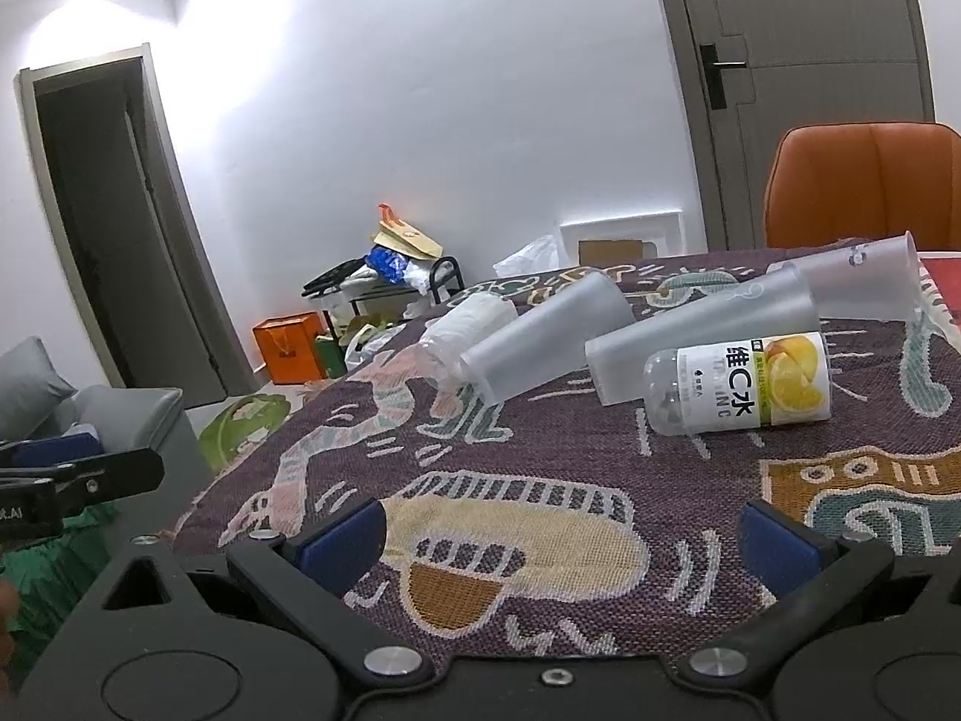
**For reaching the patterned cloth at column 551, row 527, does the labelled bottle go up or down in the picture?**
Down.

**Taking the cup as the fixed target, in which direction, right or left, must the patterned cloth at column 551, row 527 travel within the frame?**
Right.

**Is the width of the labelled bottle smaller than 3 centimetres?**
No.

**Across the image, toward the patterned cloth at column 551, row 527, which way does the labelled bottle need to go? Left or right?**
Left.

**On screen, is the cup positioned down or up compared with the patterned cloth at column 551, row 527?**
Up.

